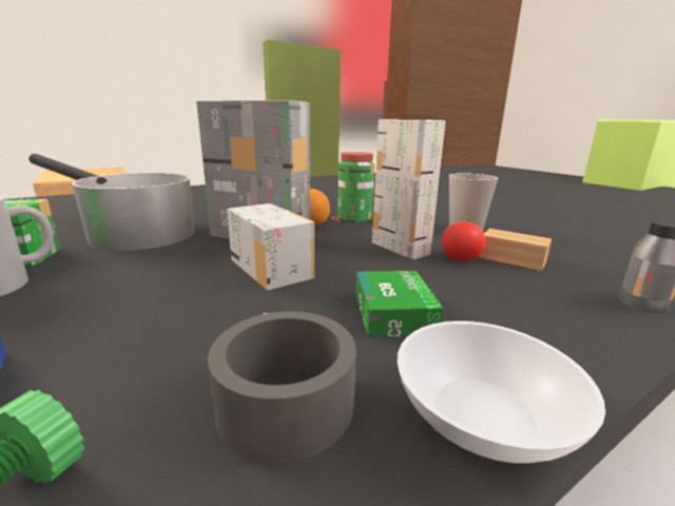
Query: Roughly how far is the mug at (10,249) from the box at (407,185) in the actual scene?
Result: ~49.5 centimetres
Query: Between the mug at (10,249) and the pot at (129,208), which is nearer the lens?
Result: the mug
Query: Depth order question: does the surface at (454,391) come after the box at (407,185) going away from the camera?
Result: no
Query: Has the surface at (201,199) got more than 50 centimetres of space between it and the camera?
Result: yes
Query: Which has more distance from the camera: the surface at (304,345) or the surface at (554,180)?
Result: The surface at (554,180) is further.
